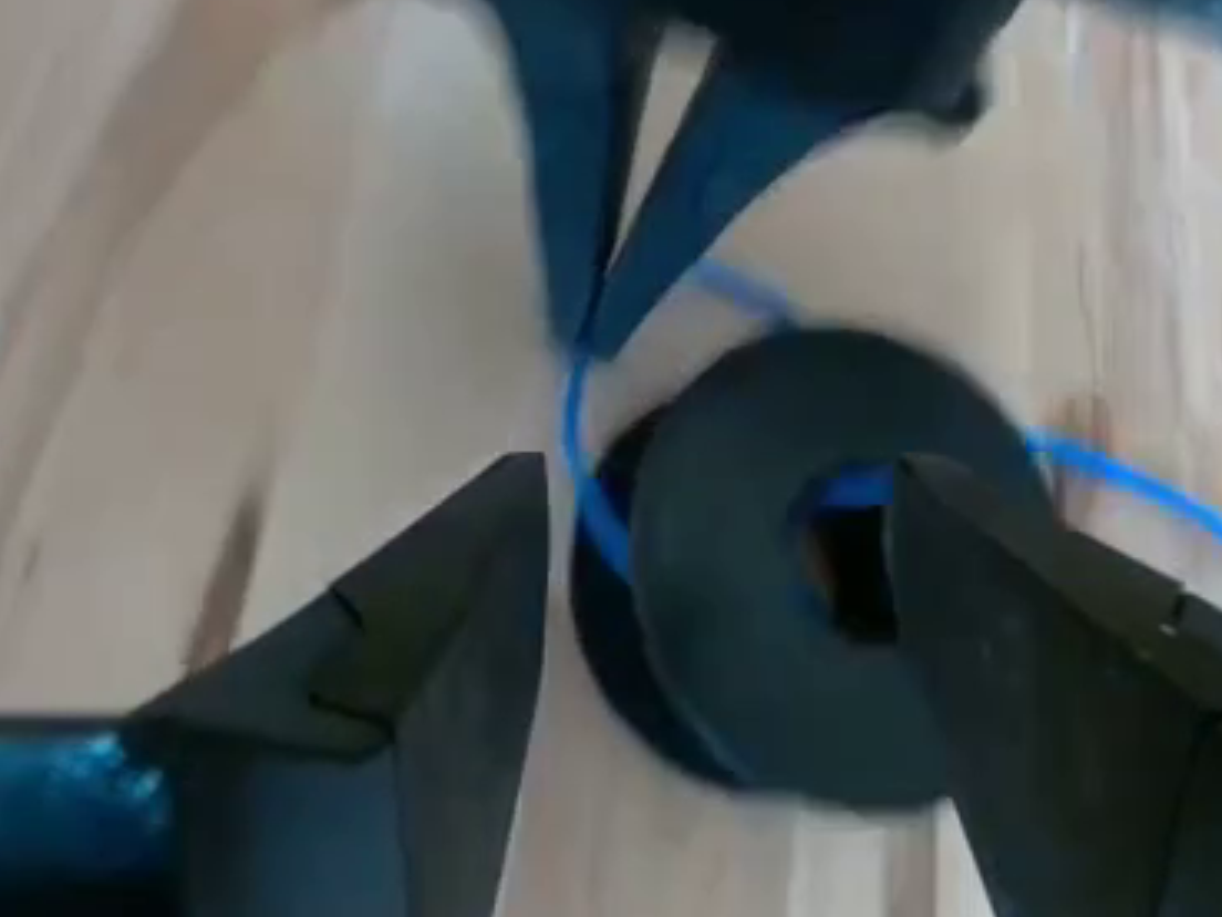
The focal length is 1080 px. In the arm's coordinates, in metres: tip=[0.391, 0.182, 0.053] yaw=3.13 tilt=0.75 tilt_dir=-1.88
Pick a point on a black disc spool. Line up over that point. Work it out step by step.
Black disc spool: at (742, 649)
Going straight down, the gripper lands at: (609, 575)
Error right in the picture ≈ 0.018 m
Error up in the picture ≈ -0.009 m
Picture right, in the arm's axes = (cos(yaw), sin(yaw)) = (cos(3.13), sin(3.13)) = (-1.000, 0.012)
Picture up, in the arm's axes = (-sin(yaw), cos(yaw)) = (-0.012, -1.000)
Move = error right * picture right + error up * picture up = 0.018 * (-1.000, 0.012) + (-0.009) * (-0.012, -1.000) = (-0.018, 0.009) m
Goal = tip + move = (0.391, 0.182) + (-0.018, 0.009) = (0.373, 0.191) m
Length of the move = sqrt((-0.018)^2 + 0.009^2) = 0.02012 m
Lined up before moving (within 0.02 m)? 0.02012 >= 0.02, so no
